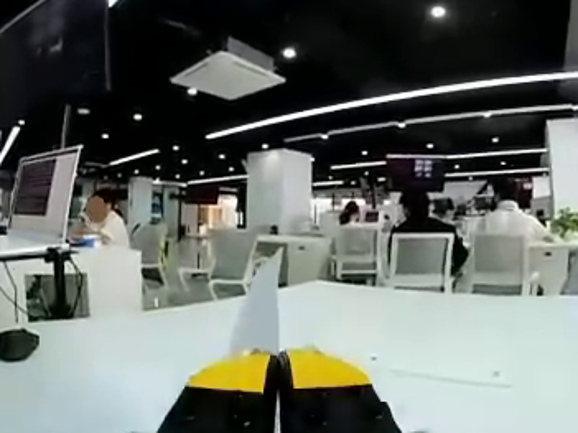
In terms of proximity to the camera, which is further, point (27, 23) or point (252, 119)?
point (252, 119)

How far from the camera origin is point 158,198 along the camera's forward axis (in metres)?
5.41

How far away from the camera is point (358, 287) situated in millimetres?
1133

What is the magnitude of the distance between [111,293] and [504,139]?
646.7 cm

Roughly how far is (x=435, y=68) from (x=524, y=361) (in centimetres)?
401.4

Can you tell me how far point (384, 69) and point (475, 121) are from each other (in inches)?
86.87

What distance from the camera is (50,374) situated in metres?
0.35

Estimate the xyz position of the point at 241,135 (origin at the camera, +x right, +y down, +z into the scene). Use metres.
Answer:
(-0.730, -1.235, 5.177)

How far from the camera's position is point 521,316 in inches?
25.09

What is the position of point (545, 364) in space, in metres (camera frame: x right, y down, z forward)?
(0.392, 0.233, 0.385)

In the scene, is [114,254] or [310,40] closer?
[114,254]

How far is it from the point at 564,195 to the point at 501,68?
7.855 feet

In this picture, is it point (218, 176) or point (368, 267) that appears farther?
point (218, 176)

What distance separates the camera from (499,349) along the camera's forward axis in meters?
0.48

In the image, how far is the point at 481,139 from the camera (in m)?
5.37

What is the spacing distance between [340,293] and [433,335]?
1.487 feet

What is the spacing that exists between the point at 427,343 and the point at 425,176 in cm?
269.2

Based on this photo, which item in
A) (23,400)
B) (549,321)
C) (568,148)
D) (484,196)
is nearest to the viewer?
(23,400)

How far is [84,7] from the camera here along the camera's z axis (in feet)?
2.03

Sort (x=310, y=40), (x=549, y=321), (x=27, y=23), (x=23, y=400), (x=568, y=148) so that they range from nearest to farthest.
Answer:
1. (x=23, y=400)
2. (x=549, y=321)
3. (x=27, y=23)
4. (x=310, y=40)
5. (x=568, y=148)

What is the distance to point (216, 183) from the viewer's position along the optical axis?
541.0cm

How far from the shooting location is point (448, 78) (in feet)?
12.49

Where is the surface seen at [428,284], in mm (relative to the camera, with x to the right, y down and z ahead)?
(941, 463, 2173)
